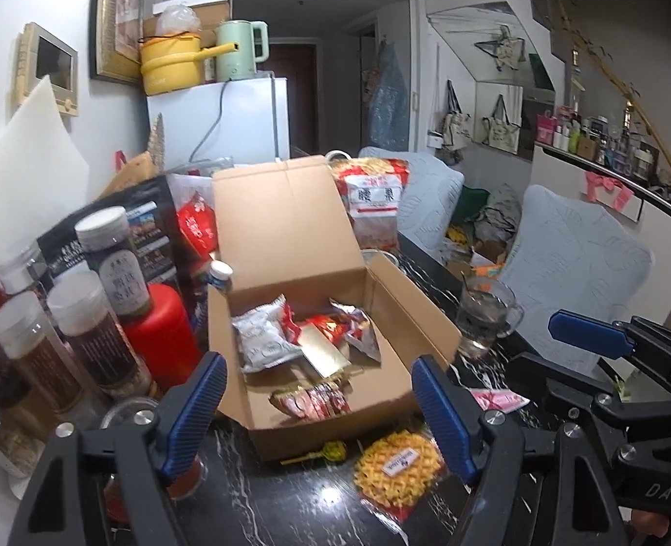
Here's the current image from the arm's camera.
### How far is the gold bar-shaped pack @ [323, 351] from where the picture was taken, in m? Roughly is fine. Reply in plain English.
Estimated at 0.40 meters.

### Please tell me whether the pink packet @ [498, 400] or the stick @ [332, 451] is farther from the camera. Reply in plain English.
Looks like the pink packet.

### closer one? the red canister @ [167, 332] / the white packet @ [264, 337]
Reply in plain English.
Closer: the red canister

